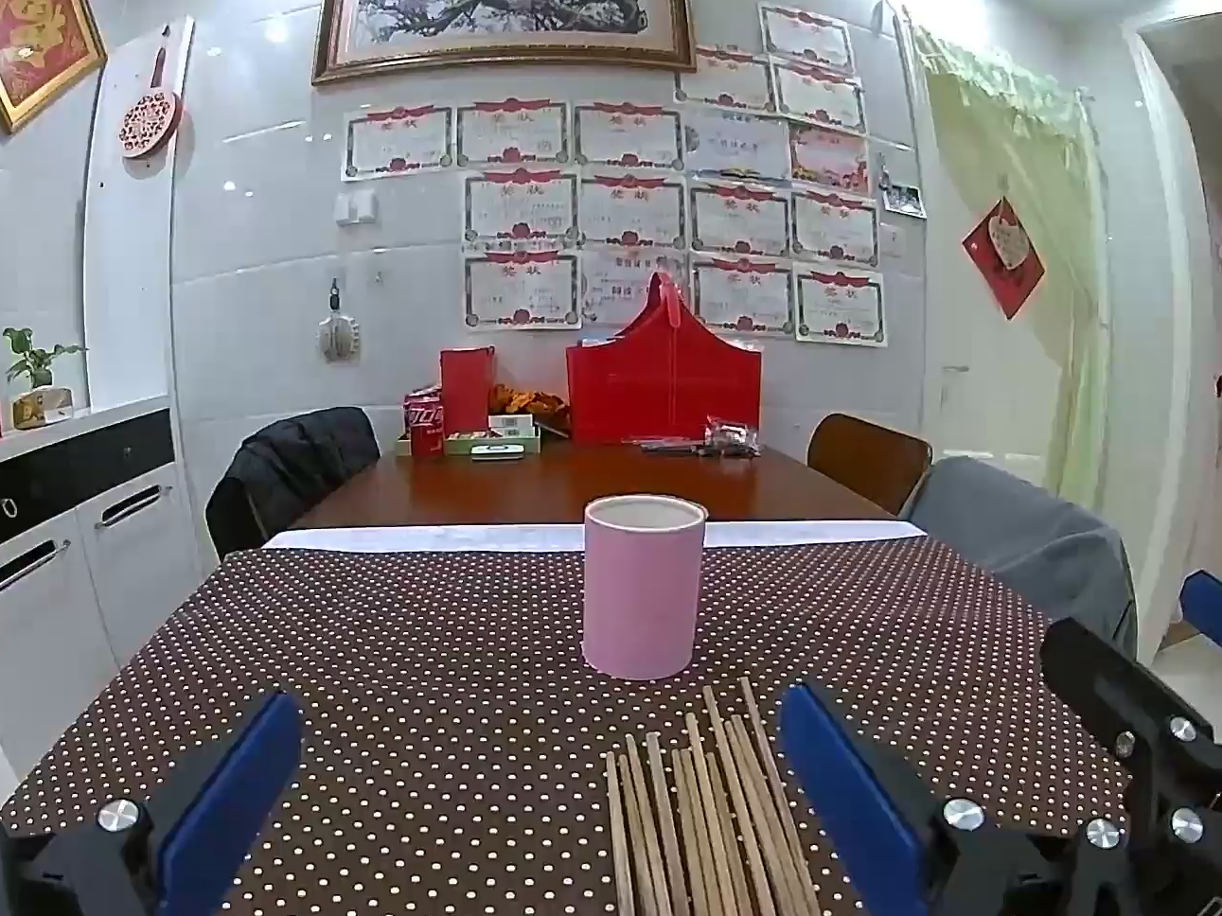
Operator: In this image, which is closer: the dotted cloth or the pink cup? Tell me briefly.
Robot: Pretty sure it's the pink cup.
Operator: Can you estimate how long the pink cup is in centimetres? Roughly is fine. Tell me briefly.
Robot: I'd guess 13 cm.
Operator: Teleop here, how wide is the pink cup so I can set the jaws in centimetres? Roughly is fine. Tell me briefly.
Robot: 8 cm or so.
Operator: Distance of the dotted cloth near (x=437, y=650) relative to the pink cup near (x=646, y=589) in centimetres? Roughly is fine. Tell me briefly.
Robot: It comes to 16 cm.
